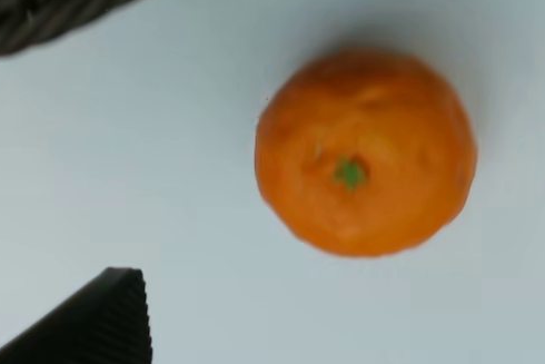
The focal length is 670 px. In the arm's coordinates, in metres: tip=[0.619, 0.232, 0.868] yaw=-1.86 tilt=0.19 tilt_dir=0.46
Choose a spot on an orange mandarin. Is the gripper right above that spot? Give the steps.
Orange mandarin: at (364, 152)
Going straight down, the gripper lands at: (389, 153)
Error right in the picture ≈ -0.007 m
Error up in the picture ≈ 0.000 m
Picture right, in the arm's axes = (cos(yaw), sin(yaw)) = (cos(-1.86), sin(-1.86)) = (-0.285, -0.958)
Picture up, in the arm's axes = (-sin(yaw), cos(yaw)) = (0.958, -0.285)
Move = error right * picture right + error up * picture up = -0.007 * (-0.285, -0.958) + 0.000 * (0.958, -0.285) = (0.002, 0.007) m
New position = tip + move = (0.619, 0.232) + (0.002, 0.007) = (0.621, 0.239) m
Distance to move = sqrt(0.002^2 + 0.007^2) = 0.007 m
Lined up (within 0.02 m)? 0.007 < 0.02, so yes
